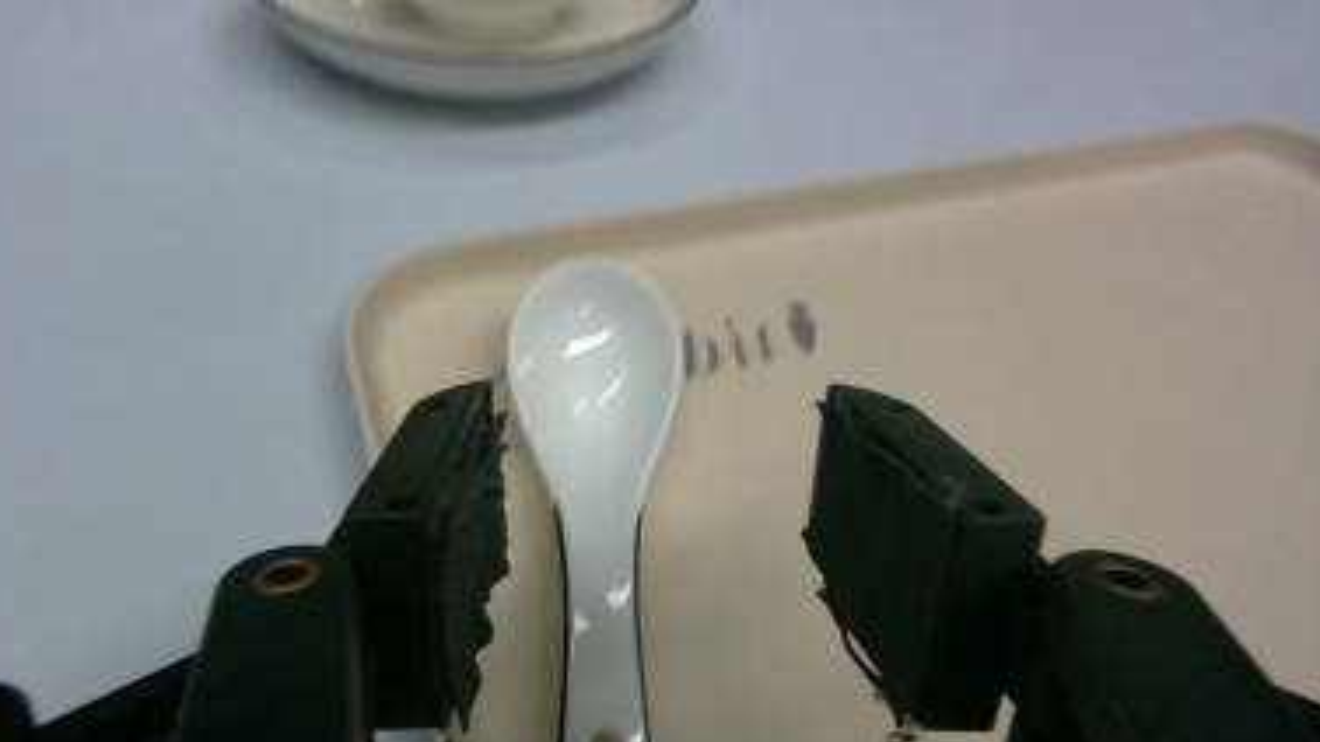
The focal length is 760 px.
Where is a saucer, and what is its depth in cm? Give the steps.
Pixel: (393, 61)
Edge pixels: (306, 50), (656, 50)
Span in the image = 656 − 306 = 350 px
True span ≈ 12.3 cm
Depth = focal length × true span / span in the image = 760 × 12.3 / 350 = 26.7 cm
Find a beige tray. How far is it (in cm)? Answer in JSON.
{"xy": [1076, 295], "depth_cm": 24.2}
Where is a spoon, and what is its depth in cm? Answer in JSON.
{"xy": [596, 334], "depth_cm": 20.1}
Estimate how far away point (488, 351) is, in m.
0.204
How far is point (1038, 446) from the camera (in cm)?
20.1
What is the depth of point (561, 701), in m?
0.151
